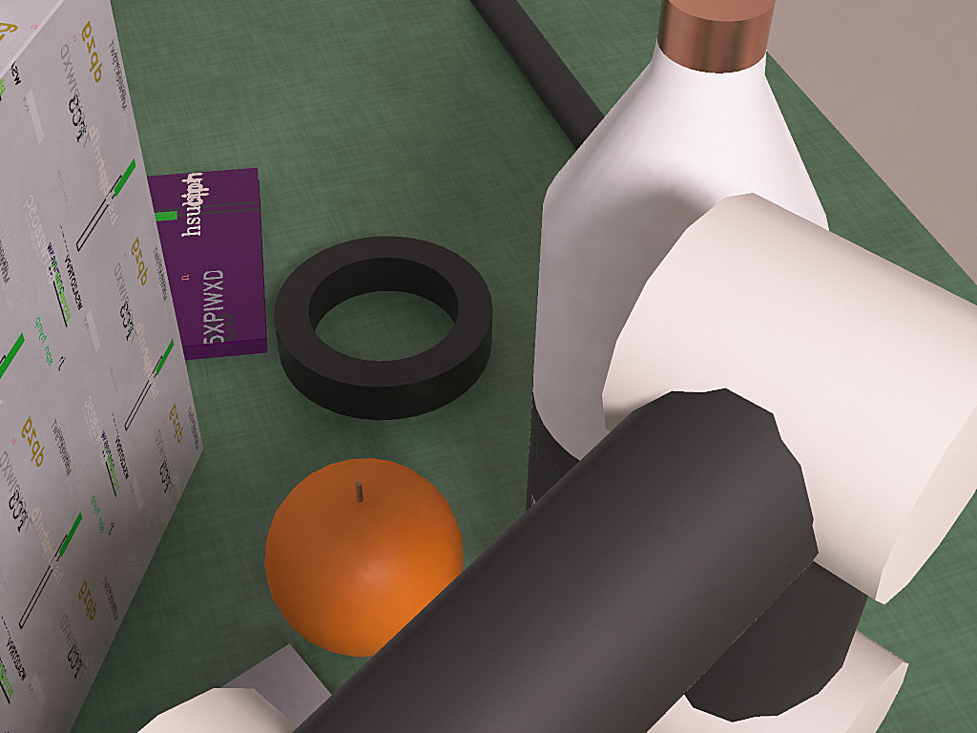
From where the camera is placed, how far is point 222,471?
64.8 centimetres

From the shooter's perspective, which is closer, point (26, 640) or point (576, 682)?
point (576, 682)

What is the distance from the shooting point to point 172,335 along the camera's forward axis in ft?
1.945

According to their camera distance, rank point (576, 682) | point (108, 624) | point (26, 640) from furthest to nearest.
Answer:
point (108, 624) > point (26, 640) > point (576, 682)

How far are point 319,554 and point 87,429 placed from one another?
100 mm

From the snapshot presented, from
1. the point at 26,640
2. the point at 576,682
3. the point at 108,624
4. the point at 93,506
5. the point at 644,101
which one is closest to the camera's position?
the point at 576,682

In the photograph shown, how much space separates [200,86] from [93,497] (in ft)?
1.314

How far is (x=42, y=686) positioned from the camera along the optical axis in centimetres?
51.9

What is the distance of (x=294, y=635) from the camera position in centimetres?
58.7

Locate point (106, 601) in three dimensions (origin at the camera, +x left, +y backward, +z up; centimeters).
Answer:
(15.9, -56.8, -9.8)

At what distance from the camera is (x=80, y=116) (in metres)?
0.474

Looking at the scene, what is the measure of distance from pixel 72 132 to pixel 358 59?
43.9 cm

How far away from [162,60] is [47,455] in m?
0.459

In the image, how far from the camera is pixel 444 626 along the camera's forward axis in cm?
28.0

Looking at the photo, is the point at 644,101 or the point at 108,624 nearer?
the point at 644,101

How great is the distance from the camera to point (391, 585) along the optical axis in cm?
53.1

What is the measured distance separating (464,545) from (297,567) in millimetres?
106

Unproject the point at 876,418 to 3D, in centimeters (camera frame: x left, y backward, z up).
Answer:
(-7.8, -27.6, -1.0)

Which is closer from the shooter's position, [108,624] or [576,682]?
[576,682]

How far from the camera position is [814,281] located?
293 mm

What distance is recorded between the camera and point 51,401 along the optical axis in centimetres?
48.8

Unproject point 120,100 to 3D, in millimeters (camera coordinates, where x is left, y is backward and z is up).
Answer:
(135, -504, 98)

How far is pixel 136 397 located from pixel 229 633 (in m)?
0.109
